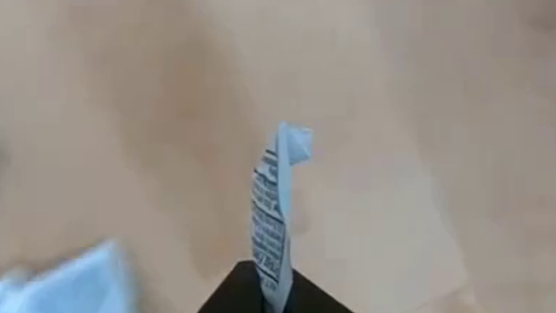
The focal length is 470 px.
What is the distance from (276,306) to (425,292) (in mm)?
133

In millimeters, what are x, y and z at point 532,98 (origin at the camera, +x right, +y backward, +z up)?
(90, -183, 20)

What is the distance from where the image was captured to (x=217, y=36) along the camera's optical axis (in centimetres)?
15.8

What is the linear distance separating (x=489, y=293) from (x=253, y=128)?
0.123 m

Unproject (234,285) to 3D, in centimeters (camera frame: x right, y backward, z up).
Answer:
(-0.8, -8.6, -2.4)

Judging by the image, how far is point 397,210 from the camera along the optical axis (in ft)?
0.610

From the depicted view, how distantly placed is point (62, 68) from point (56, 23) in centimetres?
1.4

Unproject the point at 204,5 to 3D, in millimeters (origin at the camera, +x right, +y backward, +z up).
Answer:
(-24, -155, 50)

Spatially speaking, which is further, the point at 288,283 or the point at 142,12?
the point at 142,12

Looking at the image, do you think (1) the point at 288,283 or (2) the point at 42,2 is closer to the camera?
(1) the point at 288,283

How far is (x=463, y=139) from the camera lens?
18.4cm

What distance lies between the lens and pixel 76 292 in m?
0.167

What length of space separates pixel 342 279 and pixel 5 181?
0.134m

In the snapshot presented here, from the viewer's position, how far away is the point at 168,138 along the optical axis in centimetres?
16.2

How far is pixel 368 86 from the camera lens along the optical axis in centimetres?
17.2

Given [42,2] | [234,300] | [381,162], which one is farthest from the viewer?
[381,162]

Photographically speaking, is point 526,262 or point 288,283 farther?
point 526,262

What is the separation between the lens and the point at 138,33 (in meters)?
0.153

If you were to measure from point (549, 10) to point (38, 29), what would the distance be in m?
0.171

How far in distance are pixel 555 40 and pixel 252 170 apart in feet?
0.371

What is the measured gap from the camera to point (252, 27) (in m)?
0.160

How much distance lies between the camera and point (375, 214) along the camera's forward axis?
0.605ft

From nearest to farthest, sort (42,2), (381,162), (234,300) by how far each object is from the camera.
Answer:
1. (234,300)
2. (42,2)
3. (381,162)
